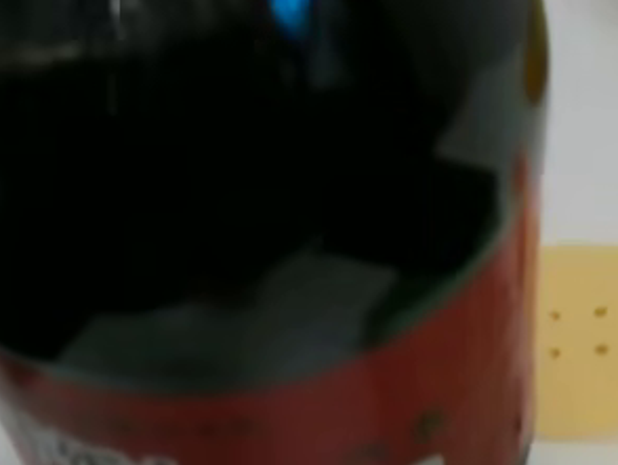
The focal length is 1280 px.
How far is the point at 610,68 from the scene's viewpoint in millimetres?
341

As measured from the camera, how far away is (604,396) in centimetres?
27.3

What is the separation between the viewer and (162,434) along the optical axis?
99 millimetres

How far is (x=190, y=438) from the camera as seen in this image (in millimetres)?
100

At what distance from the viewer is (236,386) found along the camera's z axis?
0.313ft
